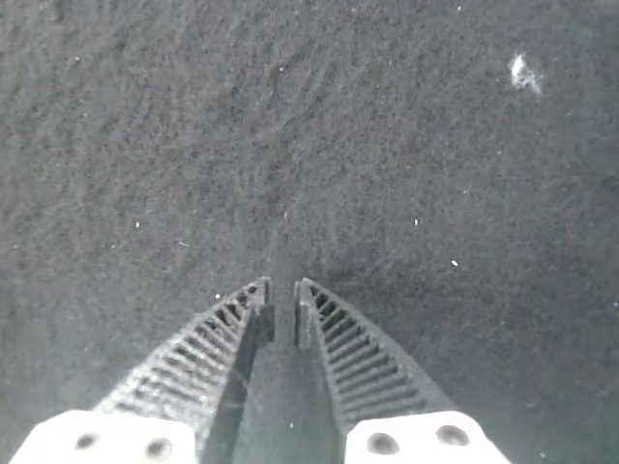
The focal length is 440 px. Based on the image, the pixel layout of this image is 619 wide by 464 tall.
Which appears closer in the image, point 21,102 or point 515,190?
point 515,190

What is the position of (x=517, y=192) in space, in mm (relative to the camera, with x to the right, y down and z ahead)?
(63, -10, 130)

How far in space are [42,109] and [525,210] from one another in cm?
16.0

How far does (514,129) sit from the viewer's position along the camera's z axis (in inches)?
5.18

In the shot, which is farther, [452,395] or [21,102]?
[21,102]

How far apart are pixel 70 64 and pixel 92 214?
5.2cm

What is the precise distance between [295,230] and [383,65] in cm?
5.9

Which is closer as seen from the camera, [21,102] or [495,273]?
[495,273]

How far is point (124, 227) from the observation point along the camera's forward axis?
0.145 m

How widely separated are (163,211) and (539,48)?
0.126 metres

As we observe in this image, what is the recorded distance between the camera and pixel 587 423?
0.408 feet

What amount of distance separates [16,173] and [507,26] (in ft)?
0.545

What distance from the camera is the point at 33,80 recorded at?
0.498 feet

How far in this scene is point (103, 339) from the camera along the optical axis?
143 mm

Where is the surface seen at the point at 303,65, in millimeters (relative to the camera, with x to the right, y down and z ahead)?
(0, -51, 141)

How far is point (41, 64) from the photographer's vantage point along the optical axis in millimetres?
152

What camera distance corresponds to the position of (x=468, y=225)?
13.1 centimetres

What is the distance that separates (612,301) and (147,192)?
14.4 cm

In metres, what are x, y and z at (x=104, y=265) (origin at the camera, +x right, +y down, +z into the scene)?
(-0.065, 0.013, 0.145)

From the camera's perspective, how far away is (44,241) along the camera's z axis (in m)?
0.148

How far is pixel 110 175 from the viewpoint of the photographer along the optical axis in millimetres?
147
